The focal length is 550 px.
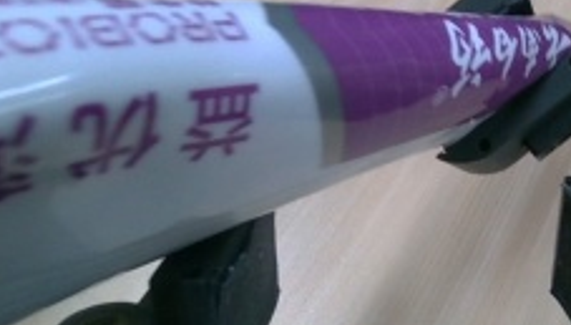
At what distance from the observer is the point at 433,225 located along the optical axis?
0.682 feet

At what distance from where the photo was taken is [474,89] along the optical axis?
0.094 meters

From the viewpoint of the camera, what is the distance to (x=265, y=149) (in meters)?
0.069

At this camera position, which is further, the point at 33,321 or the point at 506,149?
the point at 33,321

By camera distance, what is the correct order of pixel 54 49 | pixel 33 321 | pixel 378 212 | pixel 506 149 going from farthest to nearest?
pixel 378 212
pixel 33 321
pixel 506 149
pixel 54 49

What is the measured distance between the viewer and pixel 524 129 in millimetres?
118

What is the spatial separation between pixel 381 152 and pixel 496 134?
5.0cm

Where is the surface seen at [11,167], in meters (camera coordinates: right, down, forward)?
(-0.024, 0.001, 0.052)

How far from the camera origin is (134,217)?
65 mm

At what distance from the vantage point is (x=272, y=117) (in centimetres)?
6.7

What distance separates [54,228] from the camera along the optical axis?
5.8 cm

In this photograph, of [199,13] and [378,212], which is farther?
[378,212]

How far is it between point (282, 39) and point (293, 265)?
134 mm

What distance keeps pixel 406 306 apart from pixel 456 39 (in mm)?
122

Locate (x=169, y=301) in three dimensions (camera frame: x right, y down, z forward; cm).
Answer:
(-1.4, 1.7, 6.7)

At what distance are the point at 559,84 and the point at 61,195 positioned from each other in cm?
10.3

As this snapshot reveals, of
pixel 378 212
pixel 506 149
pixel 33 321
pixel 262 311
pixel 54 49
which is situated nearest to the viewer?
pixel 54 49

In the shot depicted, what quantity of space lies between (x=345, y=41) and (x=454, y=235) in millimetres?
152

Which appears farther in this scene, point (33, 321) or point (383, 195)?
point (383, 195)

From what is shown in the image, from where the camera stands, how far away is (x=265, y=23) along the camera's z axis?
6.8 centimetres

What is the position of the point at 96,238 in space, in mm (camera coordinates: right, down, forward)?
(-20, 8, 63)

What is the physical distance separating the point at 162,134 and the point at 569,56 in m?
0.095

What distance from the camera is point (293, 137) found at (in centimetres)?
7.0
